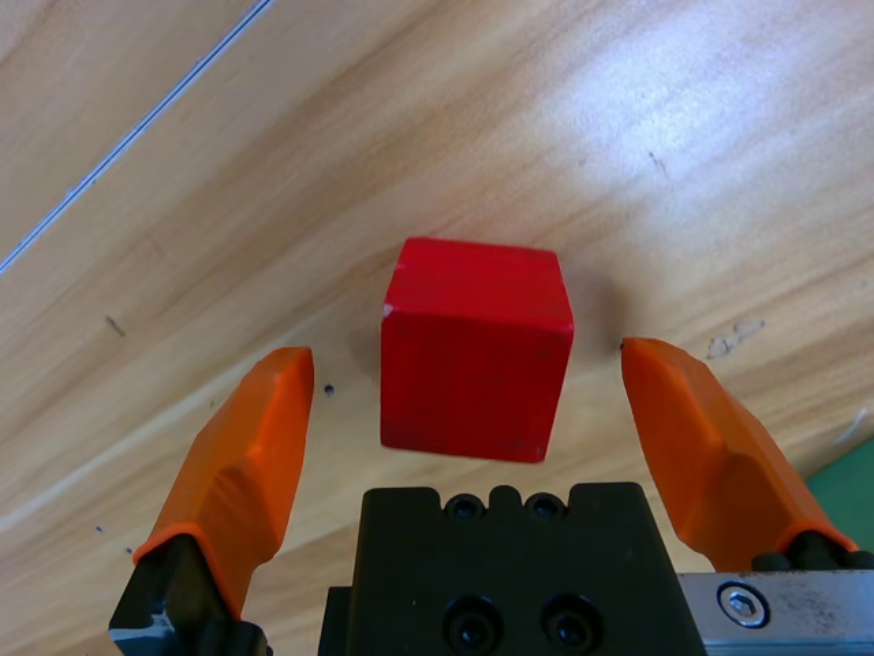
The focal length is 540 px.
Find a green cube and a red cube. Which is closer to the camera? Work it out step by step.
Green cube: pixel (850, 481), depth ≈ 16.4 cm
Red cube: pixel (475, 350), depth ≈ 11.4 cm
Comparison: 11.4 < 16.4
Closer: red cube
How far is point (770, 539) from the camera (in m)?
0.090
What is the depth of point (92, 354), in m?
0.176
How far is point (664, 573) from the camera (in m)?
0.070
